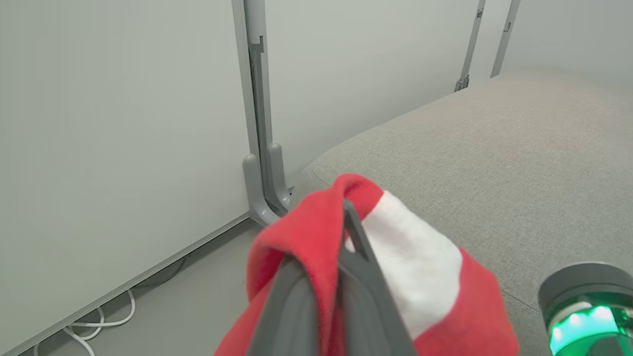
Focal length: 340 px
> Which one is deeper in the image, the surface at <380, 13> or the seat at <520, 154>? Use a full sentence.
Checking the seat at <520, 154> against the surface at <380, 13>, the farther from the camera turns out to be the surface at <380, 13>.
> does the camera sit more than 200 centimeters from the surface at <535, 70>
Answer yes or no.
No.
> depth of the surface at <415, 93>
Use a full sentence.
The z-distance from the camera to the surface at <415, 93> is 128.7 centimeters.
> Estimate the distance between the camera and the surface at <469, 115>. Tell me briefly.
The surface at <469, 115> sits 71.0 centimeters from the camera.
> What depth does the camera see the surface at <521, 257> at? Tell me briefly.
The surface at <521, 257> is at a depth of 38.2 centimeters.
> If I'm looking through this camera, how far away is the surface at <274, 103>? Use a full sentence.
In this image, the depth of the surface at <274, 103> is roughly 81.6 centimeters.
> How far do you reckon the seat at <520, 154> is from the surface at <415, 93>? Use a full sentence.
The straight-line distance between the seat at <520, 154> and the surface at <415, 93> is 78.8 centimeters.
